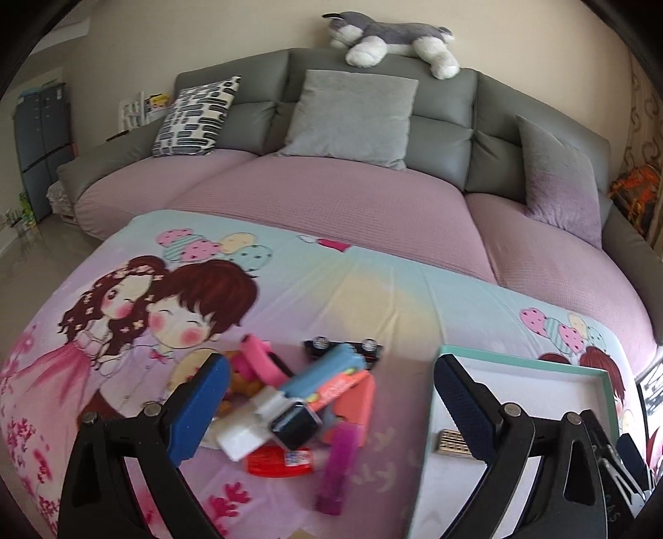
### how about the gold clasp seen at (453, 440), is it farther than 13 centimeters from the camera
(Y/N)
Y

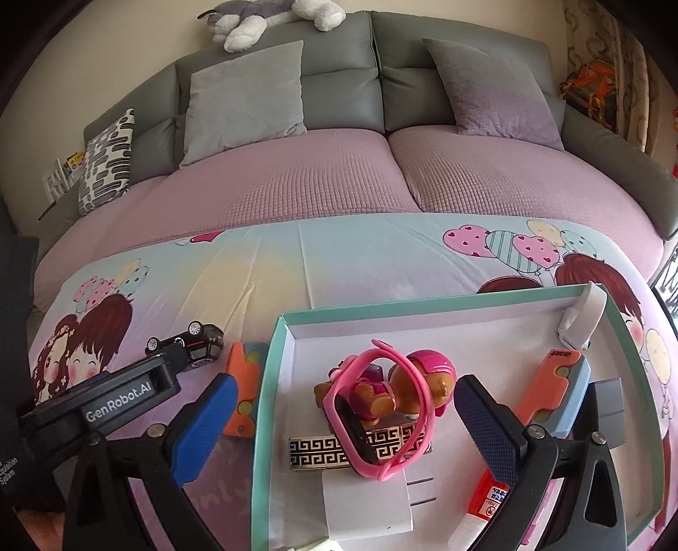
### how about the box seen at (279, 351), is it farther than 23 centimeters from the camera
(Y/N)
N

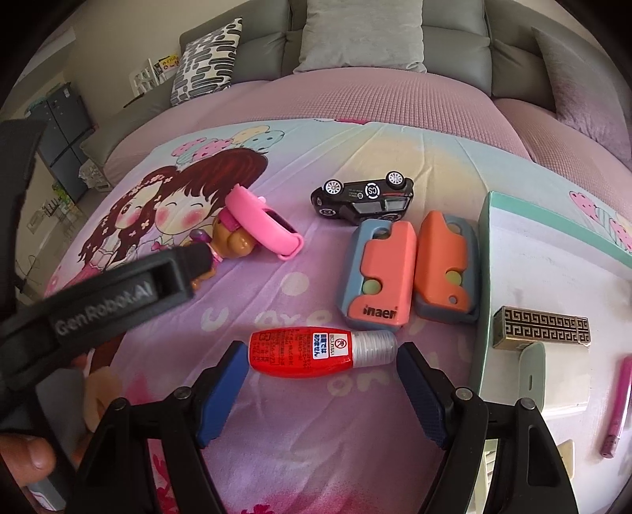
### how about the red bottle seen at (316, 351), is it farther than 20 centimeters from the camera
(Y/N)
N

